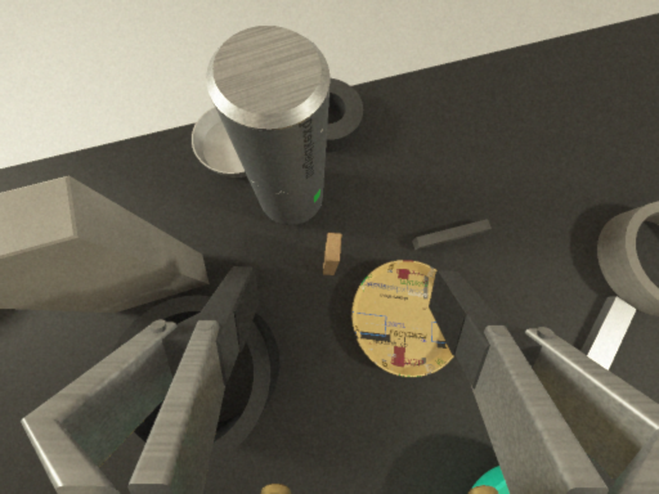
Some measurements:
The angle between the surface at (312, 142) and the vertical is 0 deg.
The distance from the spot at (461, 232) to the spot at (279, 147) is 17 cm.
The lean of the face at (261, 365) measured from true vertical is 89 deg.
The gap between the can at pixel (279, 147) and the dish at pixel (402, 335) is 7 cm.
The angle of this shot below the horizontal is 76 deg.
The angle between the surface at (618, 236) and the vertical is 0 deg.
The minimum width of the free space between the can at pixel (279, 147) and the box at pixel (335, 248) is 3 cm.
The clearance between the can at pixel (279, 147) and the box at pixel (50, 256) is 6 cm.
